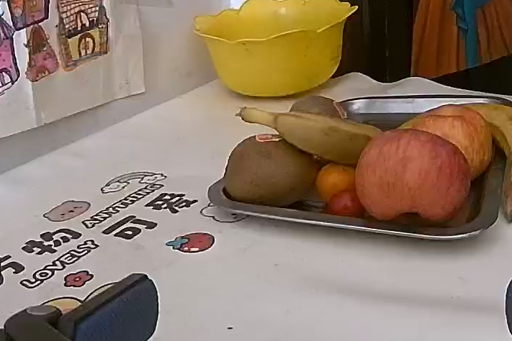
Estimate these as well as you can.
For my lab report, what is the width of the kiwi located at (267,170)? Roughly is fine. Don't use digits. six centimetres
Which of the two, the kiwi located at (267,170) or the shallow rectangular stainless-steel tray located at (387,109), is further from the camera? the shallow rectangular stainless-steel tray
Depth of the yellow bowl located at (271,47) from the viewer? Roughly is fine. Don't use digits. sixty-one centimetres
